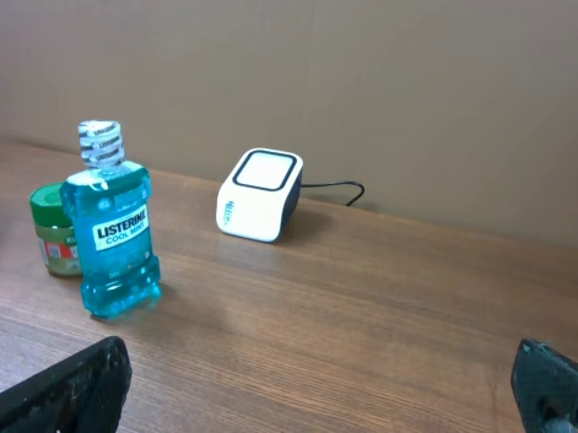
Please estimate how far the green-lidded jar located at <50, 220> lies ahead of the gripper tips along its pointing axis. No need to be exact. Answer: It's 11 in.
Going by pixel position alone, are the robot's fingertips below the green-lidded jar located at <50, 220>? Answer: Yes.
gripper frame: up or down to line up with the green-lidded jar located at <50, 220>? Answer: For pointing at the green-lidded jar located at <50, 220>, the required vertical shift in gripper coordinates is down.
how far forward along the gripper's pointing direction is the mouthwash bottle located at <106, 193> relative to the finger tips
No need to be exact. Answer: 9 in in the pointing direction.
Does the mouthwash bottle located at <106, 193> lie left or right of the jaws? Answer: Left, that's it.
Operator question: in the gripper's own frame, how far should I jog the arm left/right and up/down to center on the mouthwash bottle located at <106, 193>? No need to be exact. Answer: It's 7 in to the left and 2 in down in the gripper's frame.
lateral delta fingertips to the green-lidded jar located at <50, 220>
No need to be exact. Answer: 10 in to the left, approximately.
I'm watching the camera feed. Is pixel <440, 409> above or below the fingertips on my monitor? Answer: In the photo, pixel <440, 409> is below the fingertips.
